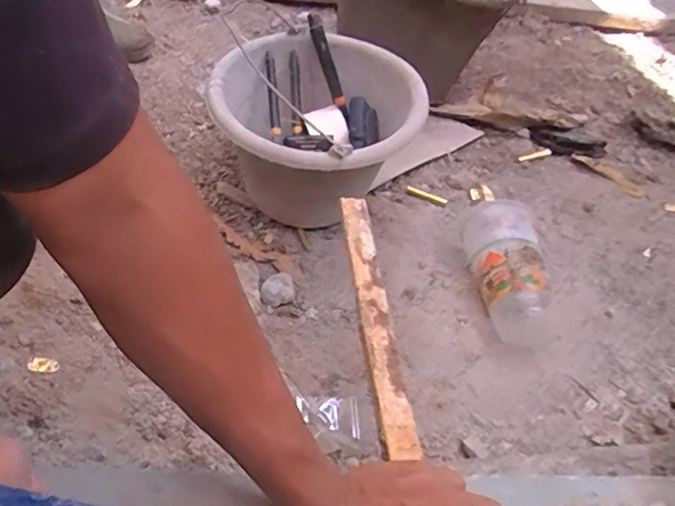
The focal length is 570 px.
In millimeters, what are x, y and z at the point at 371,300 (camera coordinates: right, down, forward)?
(27, 41, 520)

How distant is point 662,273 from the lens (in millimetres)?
800

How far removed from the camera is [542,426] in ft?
1.99

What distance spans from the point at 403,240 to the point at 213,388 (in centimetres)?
46.3

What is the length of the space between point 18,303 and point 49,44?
42.7 centimetres

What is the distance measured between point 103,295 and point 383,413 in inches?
10.12

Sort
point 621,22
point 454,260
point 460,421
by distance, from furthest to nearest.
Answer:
point 621,22, point 454,260, point 460,421

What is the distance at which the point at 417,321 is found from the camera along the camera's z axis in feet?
2.12

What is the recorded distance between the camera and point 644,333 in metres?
0.73

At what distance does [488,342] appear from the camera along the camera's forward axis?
65.7 centimetres

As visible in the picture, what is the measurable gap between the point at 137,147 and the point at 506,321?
49.1cm

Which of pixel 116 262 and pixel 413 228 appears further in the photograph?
pixel 413 228

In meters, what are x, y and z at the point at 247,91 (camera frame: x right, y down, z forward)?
(-0.119, -0.212, 0.728)

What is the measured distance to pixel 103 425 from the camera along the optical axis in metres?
0.49

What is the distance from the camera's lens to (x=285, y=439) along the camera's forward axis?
34.3 centimetres

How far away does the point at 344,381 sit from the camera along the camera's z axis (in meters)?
0.59

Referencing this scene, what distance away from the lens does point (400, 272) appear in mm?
689

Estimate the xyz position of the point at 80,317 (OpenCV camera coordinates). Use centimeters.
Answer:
(-26.9, 6.8, 56.7)

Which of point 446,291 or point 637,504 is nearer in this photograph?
point 637,504

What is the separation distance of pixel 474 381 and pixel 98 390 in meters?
0.37

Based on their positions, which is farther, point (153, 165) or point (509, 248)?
point (509, 248)

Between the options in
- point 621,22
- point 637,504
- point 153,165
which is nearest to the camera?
point 153,165

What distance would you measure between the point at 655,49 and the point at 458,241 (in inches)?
34.12
